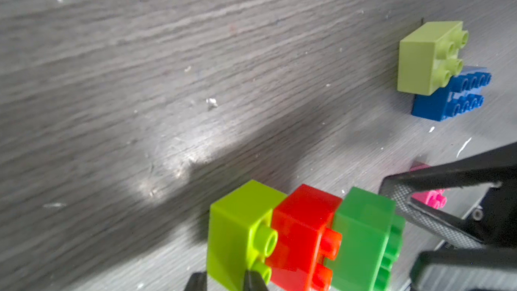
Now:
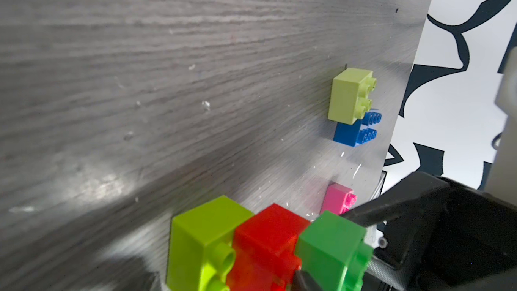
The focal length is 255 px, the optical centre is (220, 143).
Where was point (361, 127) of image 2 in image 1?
[451, 95]
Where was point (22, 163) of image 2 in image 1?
[45, 171]
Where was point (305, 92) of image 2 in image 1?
[353, 65]
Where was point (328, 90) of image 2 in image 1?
[393, 56]
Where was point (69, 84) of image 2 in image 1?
[69, 107]
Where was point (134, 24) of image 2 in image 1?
[118, 44]
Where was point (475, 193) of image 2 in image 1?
out of view
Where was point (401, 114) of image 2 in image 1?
out of view
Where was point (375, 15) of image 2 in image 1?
out of view
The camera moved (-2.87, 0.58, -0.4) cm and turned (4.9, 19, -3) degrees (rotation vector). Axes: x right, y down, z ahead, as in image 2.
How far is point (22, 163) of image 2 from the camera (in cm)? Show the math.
In image 1: (45, 171)
Lens distortion: small
Corrected for the turn = (45, 171) rotated by (-4.9, -19, 3) degrees = (-132, 193)
Parallax in x = -132 - 22 = -154 px
Pixels from centre = -132 - 220 = -352 px
Depth = (focal length * move right - pixels from centre * move ahead) / parallax = (255 * (-2.87) - (-352) * (-0.4)) / (-154) = (-731.85 - 140.8) / (-154) = -872.65 / (-154) = 5.7 cm
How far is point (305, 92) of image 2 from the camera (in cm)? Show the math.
In image 1: (353, 65)
Lens distortion: small, but non-square pixels can throw off triangulation
Depth by eye: about 15.6 cm
